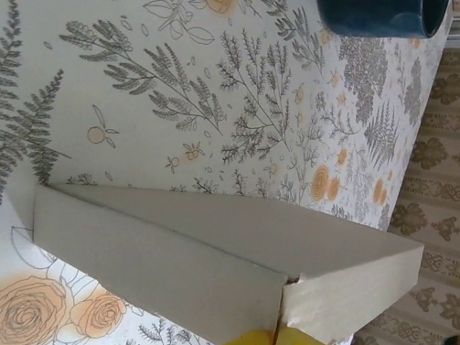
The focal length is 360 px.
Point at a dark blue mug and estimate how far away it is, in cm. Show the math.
Location: (350, 16)
Edge pixels: (322, 18), (443, 18)
Size in the image = 443 - 322 = 121 px
Actual size ≈ 10.3 cm
Distance = focal length * actual size / size in the image = 360 * 10.3 / 121 = 30.6 cm
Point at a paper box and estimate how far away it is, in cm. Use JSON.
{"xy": [227, 265], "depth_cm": 9.9}
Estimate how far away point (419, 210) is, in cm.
71.0
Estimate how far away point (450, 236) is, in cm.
67.2
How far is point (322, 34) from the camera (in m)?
0.31
